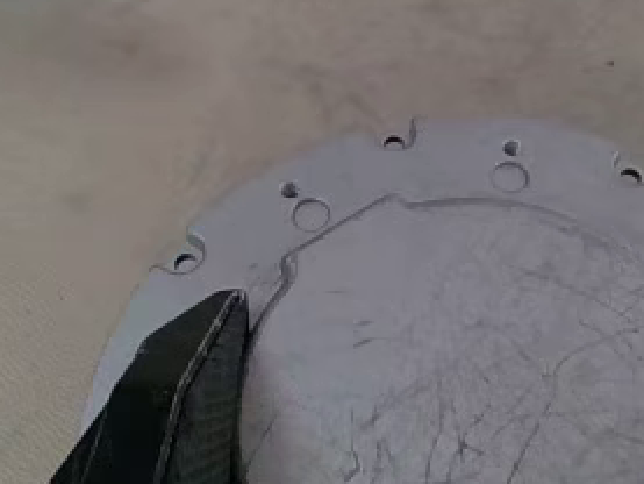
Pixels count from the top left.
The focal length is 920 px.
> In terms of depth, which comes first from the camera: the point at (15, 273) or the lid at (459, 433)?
lid at (459, 433)
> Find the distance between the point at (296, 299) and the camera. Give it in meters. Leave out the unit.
0.108
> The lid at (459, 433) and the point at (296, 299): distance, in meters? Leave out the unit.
0.025
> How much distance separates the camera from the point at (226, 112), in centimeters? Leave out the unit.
17.5
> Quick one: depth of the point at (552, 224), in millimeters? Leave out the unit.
110
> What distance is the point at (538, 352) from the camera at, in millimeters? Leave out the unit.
101
